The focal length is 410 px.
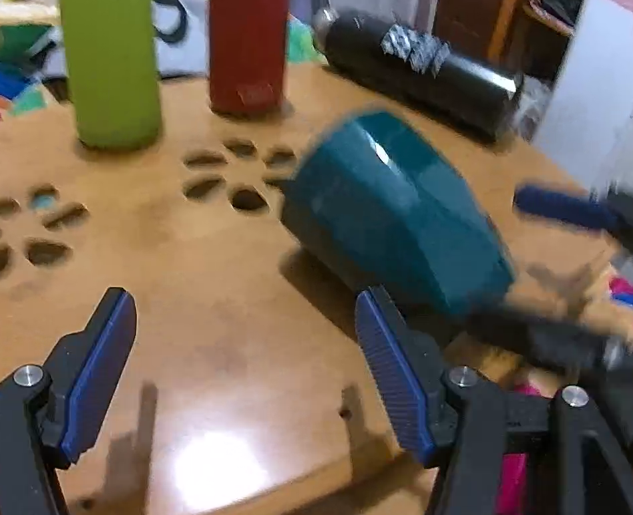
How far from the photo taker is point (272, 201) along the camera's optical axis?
0.23 meters

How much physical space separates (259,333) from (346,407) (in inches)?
1.88

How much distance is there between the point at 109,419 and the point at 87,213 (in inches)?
4.85

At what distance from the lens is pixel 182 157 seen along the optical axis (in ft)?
0.81

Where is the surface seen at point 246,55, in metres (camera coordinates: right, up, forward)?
(-0.046, 0.138, 0.255)

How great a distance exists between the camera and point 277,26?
251 millimetres

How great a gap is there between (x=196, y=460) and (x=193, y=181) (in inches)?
6.33

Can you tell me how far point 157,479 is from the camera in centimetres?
12.1

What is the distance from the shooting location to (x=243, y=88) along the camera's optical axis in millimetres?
271

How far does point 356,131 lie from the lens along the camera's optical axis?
14.8 cm

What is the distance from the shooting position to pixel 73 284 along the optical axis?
16.8 cm

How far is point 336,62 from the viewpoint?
0.37 m

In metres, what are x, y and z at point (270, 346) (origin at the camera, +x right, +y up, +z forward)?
(-0.018, -0.037, 0.166)

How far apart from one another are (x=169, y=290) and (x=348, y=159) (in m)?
0.10

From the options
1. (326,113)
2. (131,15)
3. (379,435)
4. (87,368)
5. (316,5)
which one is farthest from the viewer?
(316,5)

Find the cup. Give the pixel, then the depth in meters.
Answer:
(394,220), 0.141 meters

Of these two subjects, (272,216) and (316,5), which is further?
(316,5)

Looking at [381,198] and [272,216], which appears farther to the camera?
[272,216]
